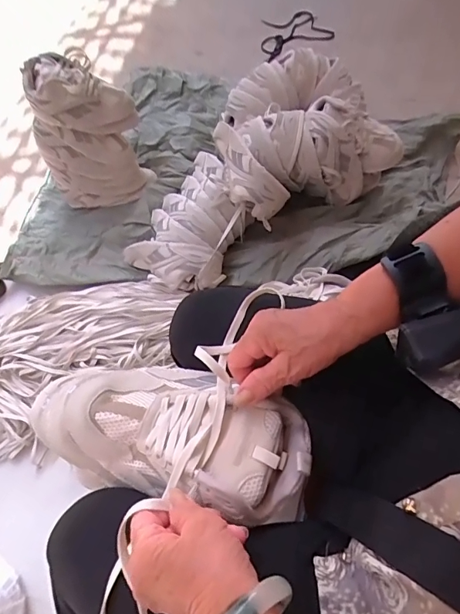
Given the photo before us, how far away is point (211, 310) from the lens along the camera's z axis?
506 mm

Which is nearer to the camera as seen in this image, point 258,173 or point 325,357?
point 325,357

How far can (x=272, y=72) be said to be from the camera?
106.1cm

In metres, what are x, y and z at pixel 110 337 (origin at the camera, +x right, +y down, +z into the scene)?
(-0.223, 0.058, 0.813)

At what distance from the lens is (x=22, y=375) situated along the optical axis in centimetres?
80.3

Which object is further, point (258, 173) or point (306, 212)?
point (306, 212)

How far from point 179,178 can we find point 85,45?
0.92 metres

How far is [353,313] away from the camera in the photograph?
0.33 metres

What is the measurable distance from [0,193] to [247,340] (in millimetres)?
1095

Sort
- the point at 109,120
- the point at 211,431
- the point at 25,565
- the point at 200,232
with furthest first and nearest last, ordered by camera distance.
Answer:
the point at 109,120
the point at 200,232
the point at 25,565
the point at 211,431

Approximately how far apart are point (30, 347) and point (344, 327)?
67.2 centimetres

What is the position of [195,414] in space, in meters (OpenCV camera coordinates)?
(-0.029, 0.092, 0.374)

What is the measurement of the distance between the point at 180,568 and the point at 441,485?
158 mm

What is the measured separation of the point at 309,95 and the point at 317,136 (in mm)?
290

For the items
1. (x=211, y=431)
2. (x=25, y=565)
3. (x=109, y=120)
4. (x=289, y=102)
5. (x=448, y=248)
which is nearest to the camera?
(x=448, y=248)

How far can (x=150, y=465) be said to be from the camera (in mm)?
371

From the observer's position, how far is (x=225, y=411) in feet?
1.24

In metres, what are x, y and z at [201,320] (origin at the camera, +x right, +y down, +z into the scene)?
(-0.034, 0.016, 0.505)

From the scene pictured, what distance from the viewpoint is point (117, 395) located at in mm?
400

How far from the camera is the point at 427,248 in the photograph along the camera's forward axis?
32.0cm

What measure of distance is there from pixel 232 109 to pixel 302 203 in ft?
0.92

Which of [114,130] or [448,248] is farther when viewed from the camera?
[114,130]

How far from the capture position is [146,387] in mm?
415
